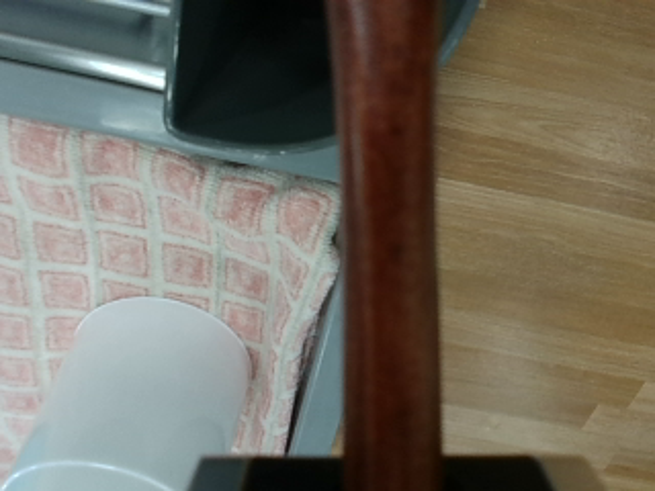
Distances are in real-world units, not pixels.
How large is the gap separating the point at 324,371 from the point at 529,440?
0.260 meters

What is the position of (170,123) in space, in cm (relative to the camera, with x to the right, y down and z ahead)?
(-3.5, -2.5, 13.0)

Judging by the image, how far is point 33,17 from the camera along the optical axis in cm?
17.4

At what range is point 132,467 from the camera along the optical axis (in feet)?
0.608

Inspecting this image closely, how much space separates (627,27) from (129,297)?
230 mm

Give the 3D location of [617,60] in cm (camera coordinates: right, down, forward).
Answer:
(12.0, -7.9, 27.2)

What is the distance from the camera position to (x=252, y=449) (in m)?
0.265

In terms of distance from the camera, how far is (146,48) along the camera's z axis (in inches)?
6.70

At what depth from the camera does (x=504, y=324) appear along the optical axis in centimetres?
36.4

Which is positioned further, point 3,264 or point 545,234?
point 545,234

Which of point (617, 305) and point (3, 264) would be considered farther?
point (617, 305)

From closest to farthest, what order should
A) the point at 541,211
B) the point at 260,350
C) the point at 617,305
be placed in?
the point at 260,350 → the point at 541,211 → the point at 617,305

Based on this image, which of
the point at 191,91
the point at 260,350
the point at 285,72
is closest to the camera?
the point at 191,91

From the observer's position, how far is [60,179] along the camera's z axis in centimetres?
19.9

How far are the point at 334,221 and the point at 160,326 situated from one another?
8.4cm

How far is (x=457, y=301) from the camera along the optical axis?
0.356m

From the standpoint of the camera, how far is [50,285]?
236mm

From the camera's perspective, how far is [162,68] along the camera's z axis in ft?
0.528

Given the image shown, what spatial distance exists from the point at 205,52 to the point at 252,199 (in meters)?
0.060

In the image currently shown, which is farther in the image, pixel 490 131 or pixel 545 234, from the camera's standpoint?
pixel 545 234

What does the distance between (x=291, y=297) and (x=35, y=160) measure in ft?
0.296

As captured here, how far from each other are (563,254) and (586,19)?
0.123 metres

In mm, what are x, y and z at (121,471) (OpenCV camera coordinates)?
(-63, 66, 183)
